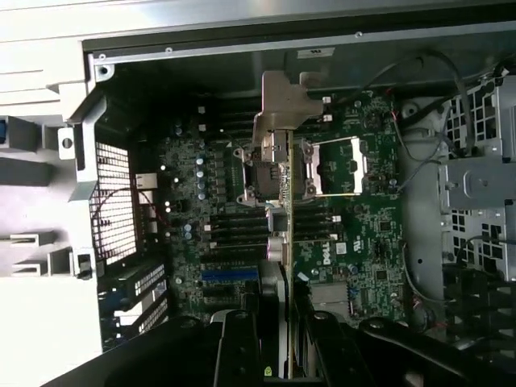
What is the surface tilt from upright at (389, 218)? about 87 deg
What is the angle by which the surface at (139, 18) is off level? about 0 deg
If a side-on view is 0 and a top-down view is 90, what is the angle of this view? about 88 deg
